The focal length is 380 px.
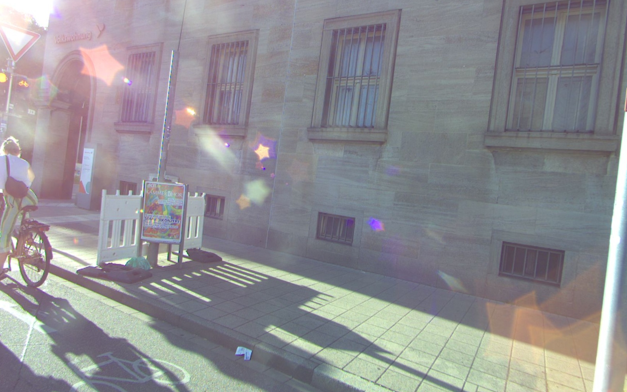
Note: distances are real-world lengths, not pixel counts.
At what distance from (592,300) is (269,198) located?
19.2 ft

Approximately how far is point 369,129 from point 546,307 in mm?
4125

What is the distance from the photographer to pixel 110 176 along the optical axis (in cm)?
1131

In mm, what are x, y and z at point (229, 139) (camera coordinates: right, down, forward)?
(-2000, -1302, 9030)

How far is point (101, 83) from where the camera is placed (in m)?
11.8

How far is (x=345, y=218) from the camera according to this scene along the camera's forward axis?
298 inches

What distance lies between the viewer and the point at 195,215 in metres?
6.86

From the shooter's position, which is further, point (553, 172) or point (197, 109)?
point (197, 109)

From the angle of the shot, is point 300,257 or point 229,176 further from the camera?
point 229,176

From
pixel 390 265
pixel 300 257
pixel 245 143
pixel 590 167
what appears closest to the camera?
pixel 590 167

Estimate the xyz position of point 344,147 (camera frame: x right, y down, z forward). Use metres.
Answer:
(0.61, -0.92, 7.58)

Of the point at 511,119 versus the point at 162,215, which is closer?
the point at 162,215

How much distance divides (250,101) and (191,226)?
11.1 feet

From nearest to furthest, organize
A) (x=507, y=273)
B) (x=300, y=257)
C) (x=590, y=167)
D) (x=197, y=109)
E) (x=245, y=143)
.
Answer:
(x=590, y=167) < (x=507, y=273) < (x=300, y=257) < (x=245, y=143) < (x=197, y=109)

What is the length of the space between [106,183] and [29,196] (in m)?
7.27

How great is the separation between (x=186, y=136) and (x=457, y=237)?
6.96 m

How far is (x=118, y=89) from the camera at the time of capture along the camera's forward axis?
1137 cm

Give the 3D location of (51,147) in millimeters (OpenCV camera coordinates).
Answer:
(-9405, -1679, 13412)

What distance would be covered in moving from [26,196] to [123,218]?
1186 millimetres

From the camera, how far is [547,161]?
5.93m

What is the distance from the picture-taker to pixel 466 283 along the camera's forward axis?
6.36 meters

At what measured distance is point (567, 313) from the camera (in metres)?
5.65

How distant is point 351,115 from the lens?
7.63 metres
